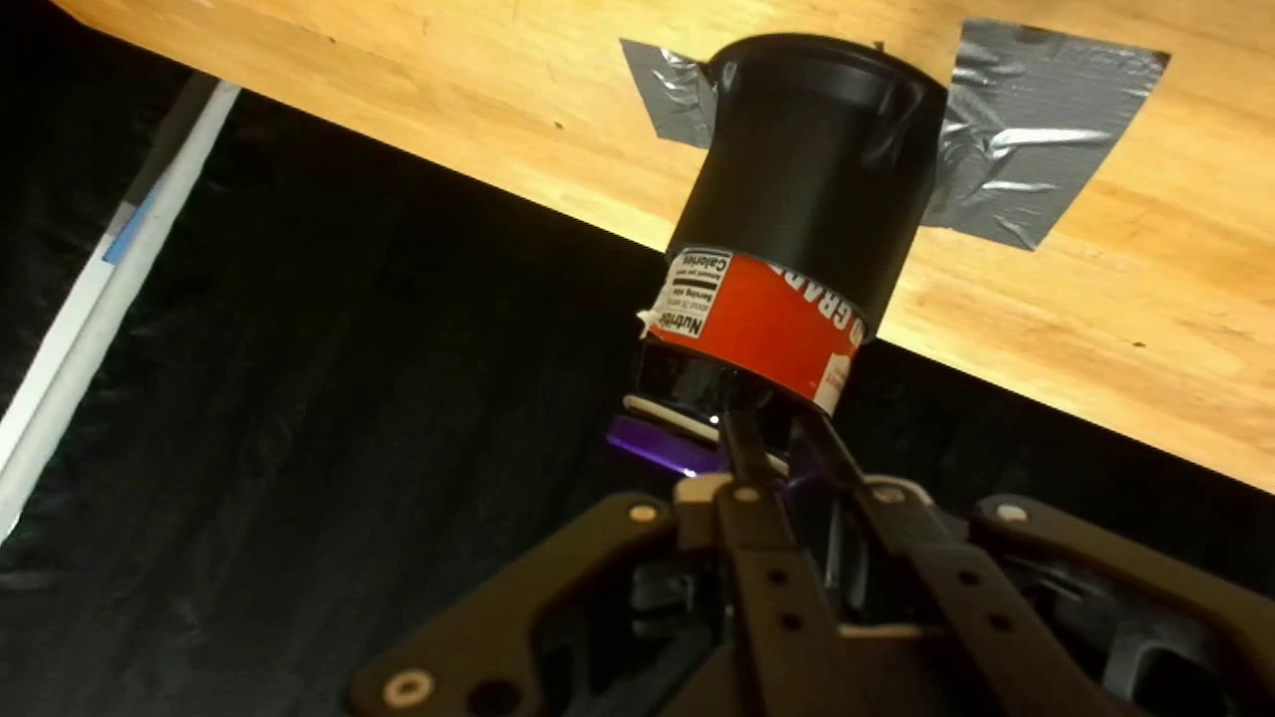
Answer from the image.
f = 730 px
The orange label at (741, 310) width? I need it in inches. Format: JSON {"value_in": 1.4}
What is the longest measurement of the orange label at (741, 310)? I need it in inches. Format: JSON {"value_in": 2.6}
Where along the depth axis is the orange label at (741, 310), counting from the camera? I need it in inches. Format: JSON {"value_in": 9.0}
